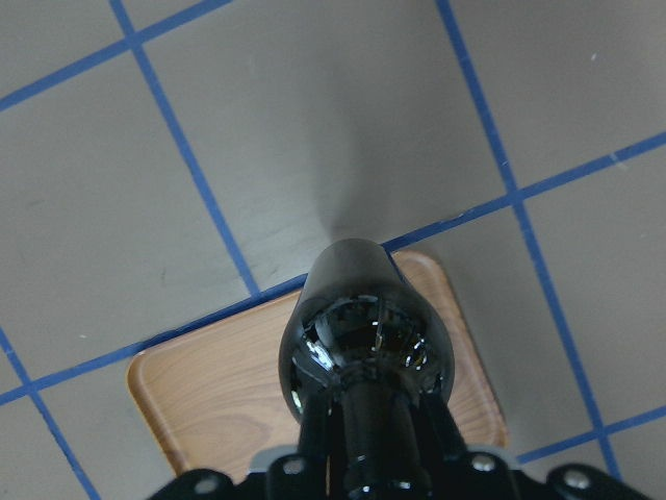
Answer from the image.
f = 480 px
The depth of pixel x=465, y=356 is 17.1 inches.
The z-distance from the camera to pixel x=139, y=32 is 15.5 inches.
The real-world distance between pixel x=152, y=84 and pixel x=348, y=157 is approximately 6.8 inches.
